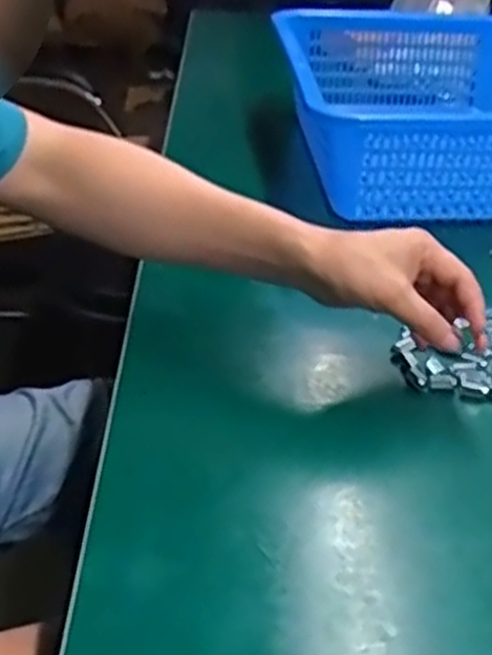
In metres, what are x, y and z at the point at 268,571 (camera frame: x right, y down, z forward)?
(0.013, 0.145, 0.482)

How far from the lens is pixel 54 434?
2.969ft

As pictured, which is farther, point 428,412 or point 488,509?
point 428,412

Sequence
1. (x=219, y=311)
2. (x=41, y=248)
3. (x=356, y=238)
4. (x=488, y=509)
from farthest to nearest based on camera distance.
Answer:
(x=41, y=248), (x=219, y=311), (x=356, y=238), (x=488, y=509)

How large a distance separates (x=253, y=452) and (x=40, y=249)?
1158 millimetres

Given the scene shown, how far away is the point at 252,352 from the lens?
2.539 ft

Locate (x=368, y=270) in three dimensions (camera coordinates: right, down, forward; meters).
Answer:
(0.089, -0.041, 0.605)

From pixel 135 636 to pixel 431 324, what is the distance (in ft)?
0.987

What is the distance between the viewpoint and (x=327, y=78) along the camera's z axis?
3.997ft

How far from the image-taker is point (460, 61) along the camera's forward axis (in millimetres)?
1214

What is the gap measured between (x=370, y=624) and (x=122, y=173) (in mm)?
373

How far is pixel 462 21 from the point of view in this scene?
1198 millimetres

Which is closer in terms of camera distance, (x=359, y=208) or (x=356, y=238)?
(x=356, y=238)

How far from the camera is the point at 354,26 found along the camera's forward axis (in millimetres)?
1207

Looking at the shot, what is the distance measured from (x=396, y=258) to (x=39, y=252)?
1161 millimetres

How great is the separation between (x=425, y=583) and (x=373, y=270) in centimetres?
22.8

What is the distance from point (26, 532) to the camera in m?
0.873

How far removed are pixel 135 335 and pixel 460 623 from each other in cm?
37.3

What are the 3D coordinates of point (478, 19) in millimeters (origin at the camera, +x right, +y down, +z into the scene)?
(329, -433, 1195)

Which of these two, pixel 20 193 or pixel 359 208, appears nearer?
pixel 20 193

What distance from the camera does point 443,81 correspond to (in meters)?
1.223

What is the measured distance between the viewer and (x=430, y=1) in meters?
1.239

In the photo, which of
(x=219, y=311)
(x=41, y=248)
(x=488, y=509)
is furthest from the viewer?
(x=41, y=248)
